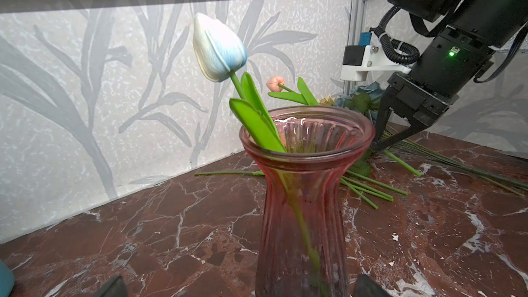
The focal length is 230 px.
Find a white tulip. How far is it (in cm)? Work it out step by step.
Position in the image: (221, 54)
Opposite edges: (197, 58), (231, 30)
Span in the image = sqrt((231 - 197)^2 + (58 - 30)^2) = 44 px
True span ≈ 3.1 cm
Depth = focal length * true span / span in the image = 230 * 3.1 / 44 = 16.2 cm
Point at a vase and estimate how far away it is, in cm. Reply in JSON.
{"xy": [326, 135], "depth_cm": 20.9}
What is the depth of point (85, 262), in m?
0.369
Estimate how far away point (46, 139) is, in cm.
45.0
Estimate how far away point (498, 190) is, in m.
0.407
